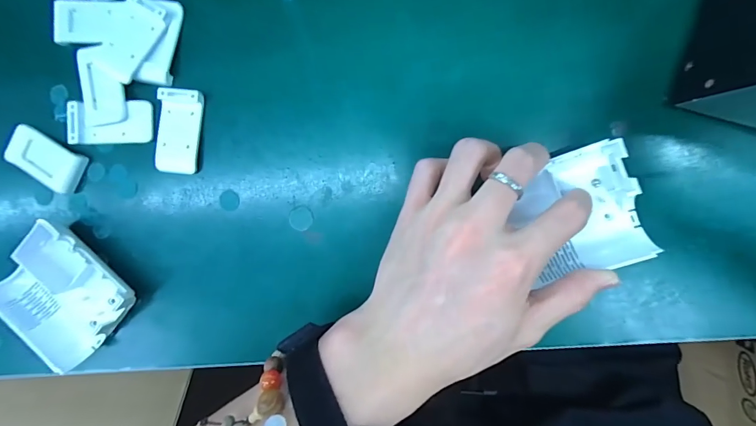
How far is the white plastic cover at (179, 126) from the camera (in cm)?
24.3
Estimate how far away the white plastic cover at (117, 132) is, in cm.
24.7
